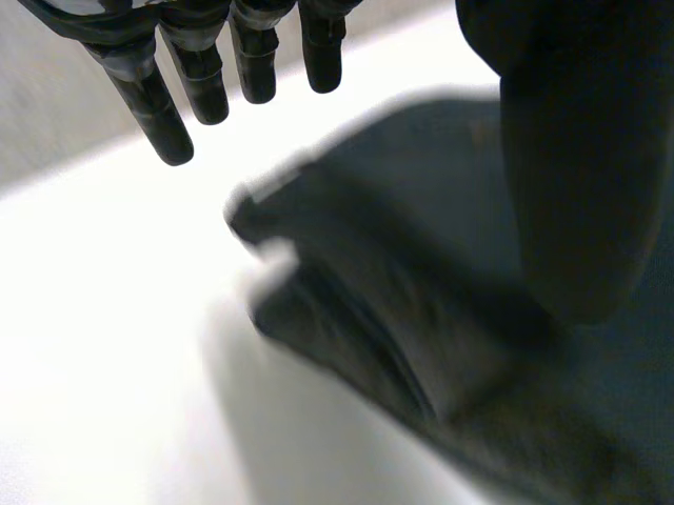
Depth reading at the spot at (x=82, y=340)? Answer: Maybe 35.0 cm.
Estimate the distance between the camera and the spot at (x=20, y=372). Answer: 33.1 cm or so.
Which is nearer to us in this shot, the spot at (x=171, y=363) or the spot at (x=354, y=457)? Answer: the spot at (x=354, y=457)
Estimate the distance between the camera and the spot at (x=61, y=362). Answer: Maybe 33.6 cm.
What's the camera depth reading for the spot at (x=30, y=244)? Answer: Looks like 46.3 cm.
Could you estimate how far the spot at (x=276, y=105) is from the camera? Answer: It's roughly 62.3 cm from the lens.
